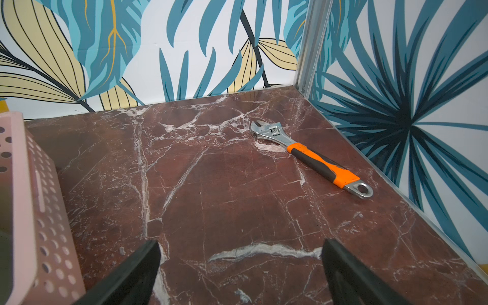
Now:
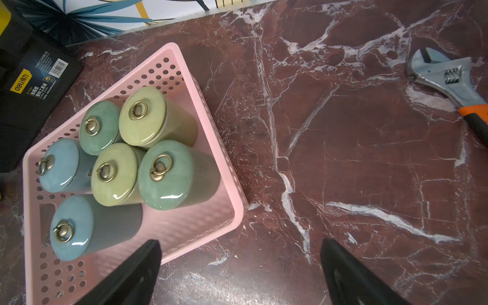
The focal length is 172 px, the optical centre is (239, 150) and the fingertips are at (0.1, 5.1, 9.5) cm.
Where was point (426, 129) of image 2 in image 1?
[274, 165]
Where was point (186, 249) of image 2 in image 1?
out of view
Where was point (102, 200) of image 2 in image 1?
out of view
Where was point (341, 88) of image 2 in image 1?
[210, 148]
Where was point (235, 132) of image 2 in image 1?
[94, 207]
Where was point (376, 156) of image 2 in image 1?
[246, 193]
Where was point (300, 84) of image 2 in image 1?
[175, 150]
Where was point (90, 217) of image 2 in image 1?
out of view
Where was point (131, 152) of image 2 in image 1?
out of view
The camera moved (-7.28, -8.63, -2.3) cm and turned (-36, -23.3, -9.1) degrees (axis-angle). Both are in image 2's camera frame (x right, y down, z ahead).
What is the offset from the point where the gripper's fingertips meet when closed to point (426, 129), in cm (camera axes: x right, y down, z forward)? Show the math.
In image 1: (274, 165)
Lens distortion: small
Corrected for the turn = (274, 165) rotated by (36, 23.3, 9.1) degrees = (382, 51)
Parallax in y = 51 - 129 = -78 px
Pixels from centre = 51 - 150 = -99 px
Depth = (focal length * move down - pixels from centre * move ahead) / parallax = (172 * (-8.63) - (-99) * (-2.3)) / (-78) = (-1484.36 - 227.7) / (-78) = -1712.06 / (-78) = 21.9 cm
Right of the camera ~ 24.0 cm
Down from the camera ~ -2.5 cm
From the fingertips = (right, down, depth) - fingertips = (24.0, -2.5, 21.9) - (0.1, 5.1, 9.5) = (23.9, -7.6, 12.4) cm
Between the fingers? no
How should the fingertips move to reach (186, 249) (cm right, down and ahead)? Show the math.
In image 1: out of view, so can't triangulate
Depth ~ 18.6 cm
Right of the camera ~ -5.7 cm
Down from the camera ~ 10.0 cm
From the fingertips = (right, down, depth) - fingertips = (-5.7, 10.0, 18.6) - (0.1, 5.1, 9.5) = (-5.8, 4.9, 9.1) cm
Between the fingers? no
